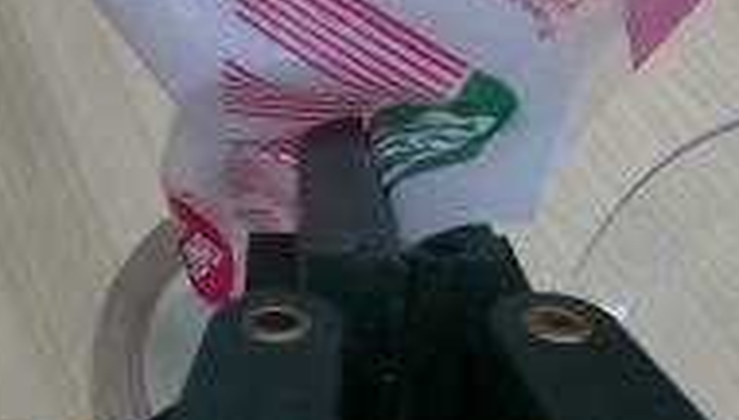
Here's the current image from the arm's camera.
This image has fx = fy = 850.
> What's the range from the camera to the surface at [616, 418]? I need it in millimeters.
Roughly 64 mm.
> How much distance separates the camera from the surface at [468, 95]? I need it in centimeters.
The depth is 10.8 cm.
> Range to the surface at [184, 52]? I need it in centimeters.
Roughly 10.5 cm from the viewpoint.
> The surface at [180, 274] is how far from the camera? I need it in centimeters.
Somewhere near 17.5 cm.
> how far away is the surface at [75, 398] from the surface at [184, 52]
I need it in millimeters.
Roughly 169 mm.
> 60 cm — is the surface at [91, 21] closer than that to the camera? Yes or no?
yes
